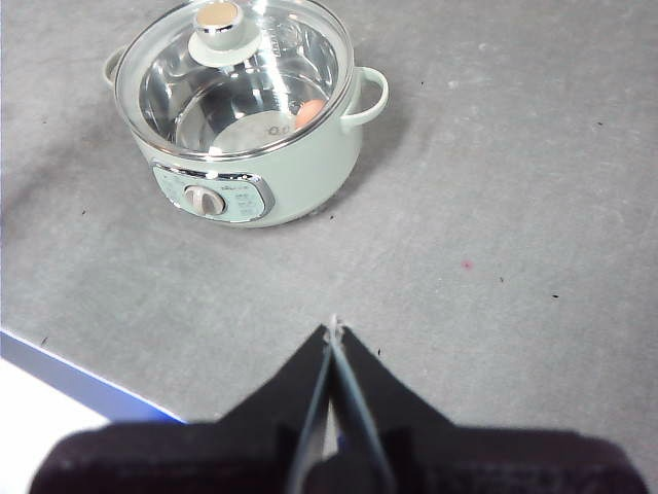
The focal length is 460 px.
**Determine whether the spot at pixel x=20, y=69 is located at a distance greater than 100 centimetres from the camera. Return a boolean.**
False

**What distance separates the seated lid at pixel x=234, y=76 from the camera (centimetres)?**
54.0 centimetres.

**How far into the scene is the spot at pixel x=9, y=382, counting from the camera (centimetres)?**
46.2 centimetres.

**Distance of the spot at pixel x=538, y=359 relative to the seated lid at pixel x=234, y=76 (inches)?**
17.4 inches.

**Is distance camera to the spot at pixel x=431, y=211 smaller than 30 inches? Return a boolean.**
True

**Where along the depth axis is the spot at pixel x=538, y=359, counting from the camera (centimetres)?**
43.1 centimetres.

